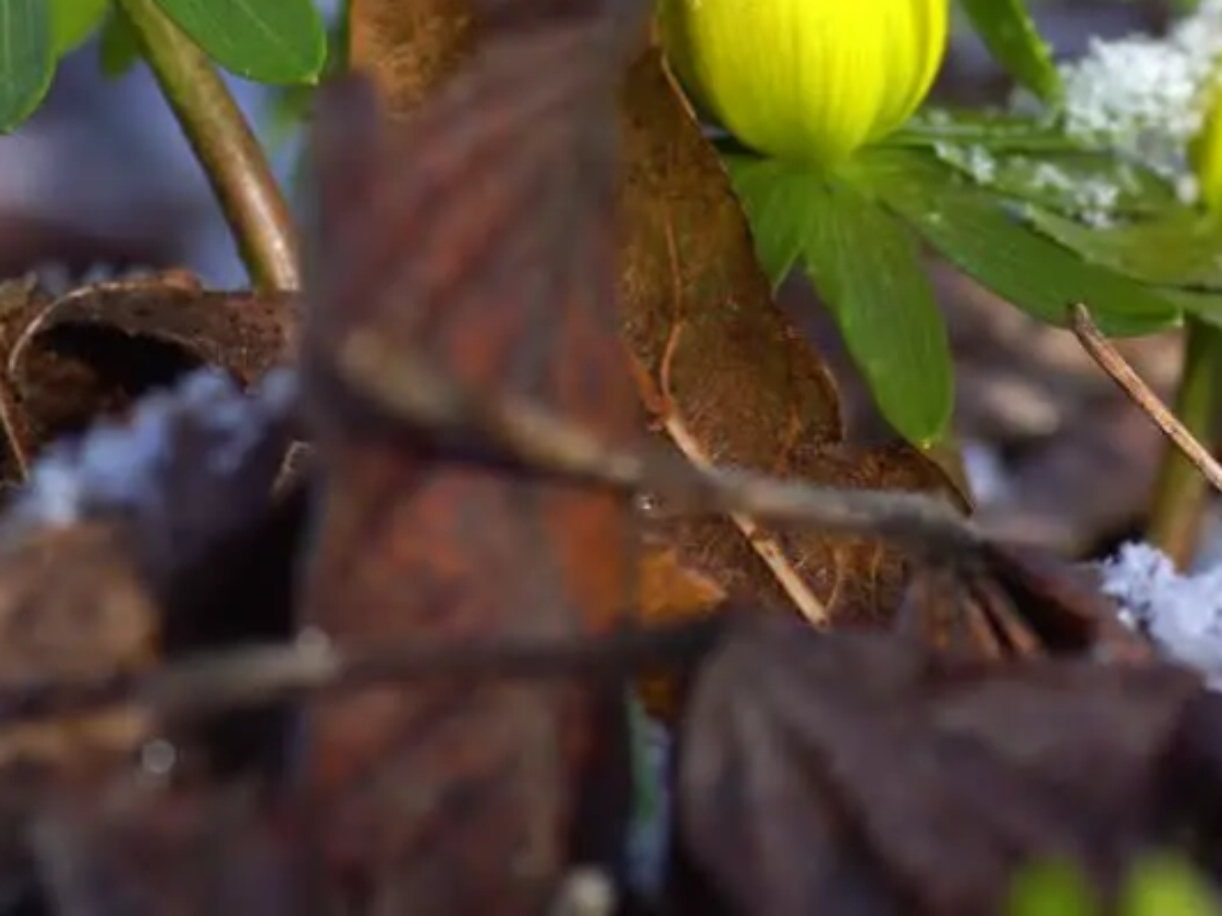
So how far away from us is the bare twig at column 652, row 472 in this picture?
Close to 0.182 m.
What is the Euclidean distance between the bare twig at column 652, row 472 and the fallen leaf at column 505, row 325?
About 0.009 m apart.
